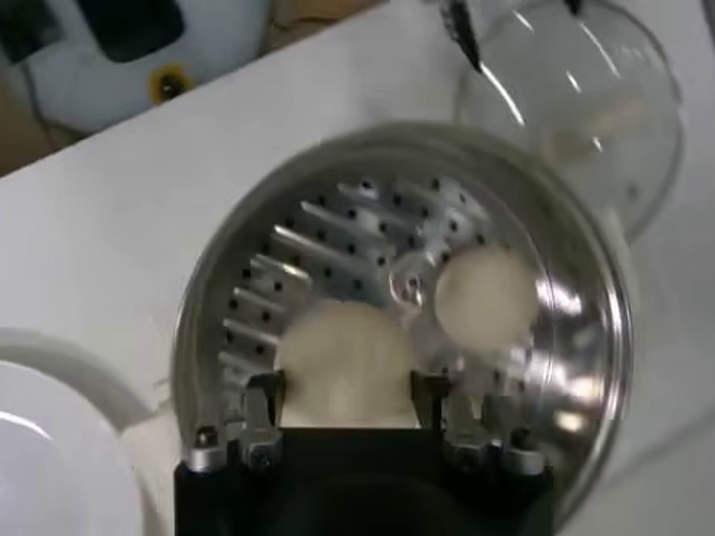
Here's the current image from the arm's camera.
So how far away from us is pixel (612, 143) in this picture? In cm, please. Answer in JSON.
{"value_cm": 59.4}

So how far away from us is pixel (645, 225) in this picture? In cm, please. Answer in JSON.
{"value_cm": 61.4}

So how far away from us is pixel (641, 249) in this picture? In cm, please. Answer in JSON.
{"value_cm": 61.4}

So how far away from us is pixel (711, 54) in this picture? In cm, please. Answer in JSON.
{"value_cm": 62.9}

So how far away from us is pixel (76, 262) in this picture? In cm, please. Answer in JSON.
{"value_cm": 43.5}

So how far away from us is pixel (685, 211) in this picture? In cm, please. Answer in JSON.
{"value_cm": 63.0}

